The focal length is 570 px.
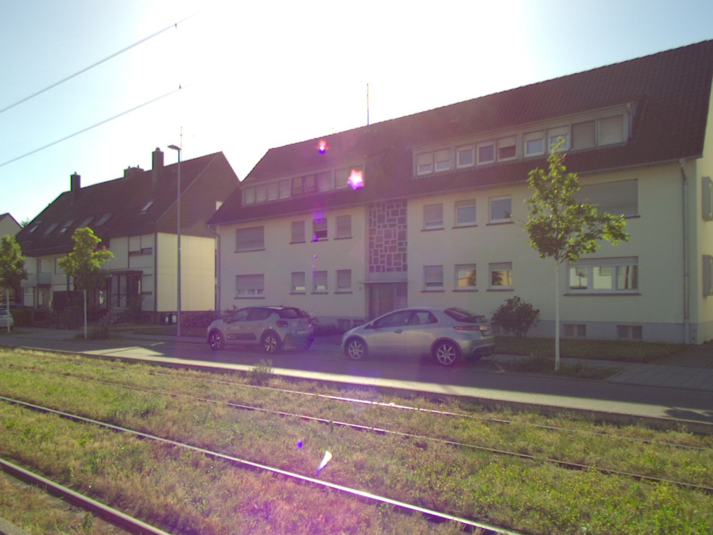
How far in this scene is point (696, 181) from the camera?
19.9m

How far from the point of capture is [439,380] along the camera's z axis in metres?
11.8

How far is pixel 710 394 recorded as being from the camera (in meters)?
10.2

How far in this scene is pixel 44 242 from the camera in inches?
1822

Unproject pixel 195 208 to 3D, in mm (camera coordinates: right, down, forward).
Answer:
(-11524, -4097, 39788)

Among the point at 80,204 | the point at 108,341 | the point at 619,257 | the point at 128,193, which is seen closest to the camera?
the point at 619,257

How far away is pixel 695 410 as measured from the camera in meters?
8.50

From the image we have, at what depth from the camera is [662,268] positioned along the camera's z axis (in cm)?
2018

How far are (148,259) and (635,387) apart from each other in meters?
33.2

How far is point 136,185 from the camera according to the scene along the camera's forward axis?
4650 cm

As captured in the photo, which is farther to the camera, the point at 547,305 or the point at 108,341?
the point at 108,341

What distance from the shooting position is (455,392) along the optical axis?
9841mm

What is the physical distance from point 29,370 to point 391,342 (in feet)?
29.2

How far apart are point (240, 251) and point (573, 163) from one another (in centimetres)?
1847

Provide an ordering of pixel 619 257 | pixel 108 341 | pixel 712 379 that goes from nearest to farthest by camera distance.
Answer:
pixel 712 379 < pixel 619 257 < pixel 108 341

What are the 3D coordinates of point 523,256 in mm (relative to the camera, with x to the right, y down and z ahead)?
(6458, -381, 22891)

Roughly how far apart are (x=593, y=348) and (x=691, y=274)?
5020mm

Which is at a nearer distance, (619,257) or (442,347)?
(442,347)

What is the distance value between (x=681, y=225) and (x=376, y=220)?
12.4m

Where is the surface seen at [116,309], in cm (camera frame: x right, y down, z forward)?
(-1683, 286, 3834)

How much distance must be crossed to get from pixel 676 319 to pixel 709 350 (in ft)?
6.37

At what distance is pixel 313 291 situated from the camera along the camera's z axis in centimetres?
2920

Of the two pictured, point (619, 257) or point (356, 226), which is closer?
point (619, 257)
